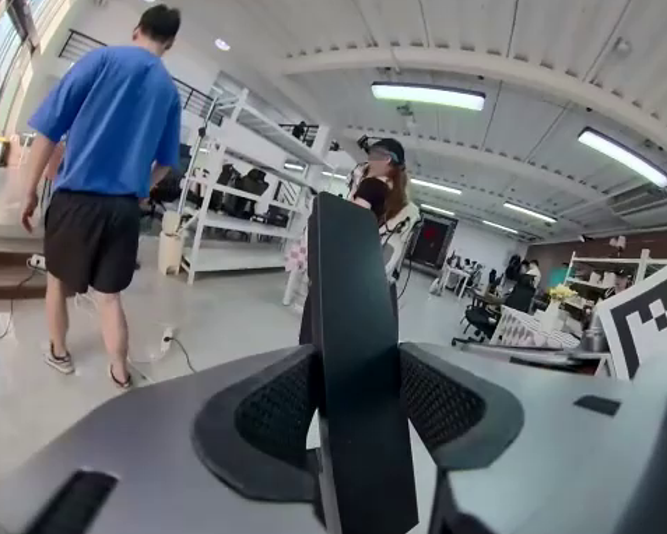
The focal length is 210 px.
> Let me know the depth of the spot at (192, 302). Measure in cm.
I'd estimate 173.0 centimeters.
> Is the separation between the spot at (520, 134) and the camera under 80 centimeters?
No
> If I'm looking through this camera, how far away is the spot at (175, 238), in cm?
Roughly 192.1 centimeters.
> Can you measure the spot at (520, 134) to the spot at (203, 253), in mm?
Best guess: 4251 millimeters.
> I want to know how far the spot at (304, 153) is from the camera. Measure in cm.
Maybe 283.1 centimeters.
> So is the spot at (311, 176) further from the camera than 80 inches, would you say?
Yes
